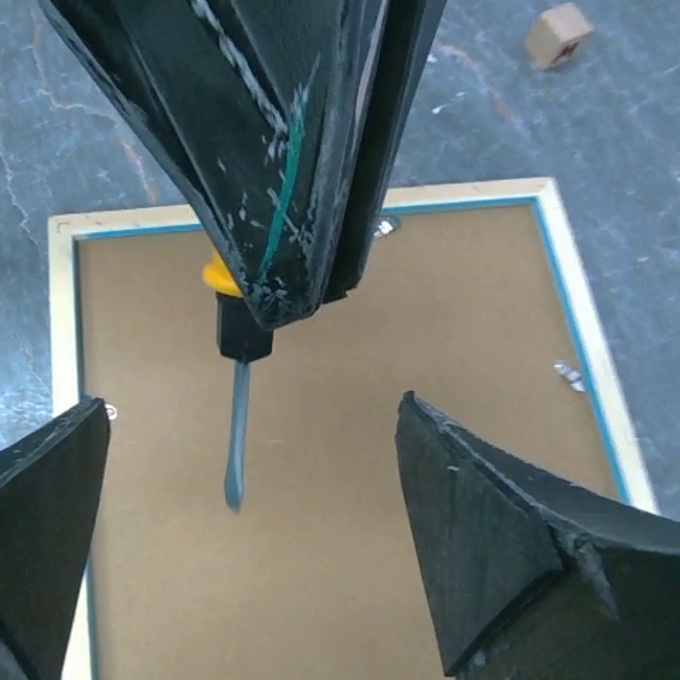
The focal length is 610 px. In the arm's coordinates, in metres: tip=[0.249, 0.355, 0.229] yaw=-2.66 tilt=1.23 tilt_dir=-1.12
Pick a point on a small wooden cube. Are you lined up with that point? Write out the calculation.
Small wooden cube: pixel (563, 29)
Going straight down, the gripper lands at: (219, 494)
Offset right in the image: about 0.241 m
Offset up in the image: about 0.330 m
Image right, in the arm's axes = (cos(yaw), sin(yaw)) = (cos(-2.66), sin(-2.66)) = (-0.886, -0.463)
Image up, in the arm's axes = (-sin(yaw), cos(yaw)) = (0.463, -0.886)
Move = offset right * image right + offset up * image up = 0.241 * (-0.886, -0.463) + 0.330 * (0.463, -0.886) = (-0.061, -0.404) m
New position = tip + move = (0.249, 0.355) + (-0.061, -0.404) = (0.188, -0.049) m
Length of the move = sqrt((-0.061)^2 + (-0.404)^2) = 0.409 m
Lined up (within 0.02 m)? 0.409 >= 0.02, so no
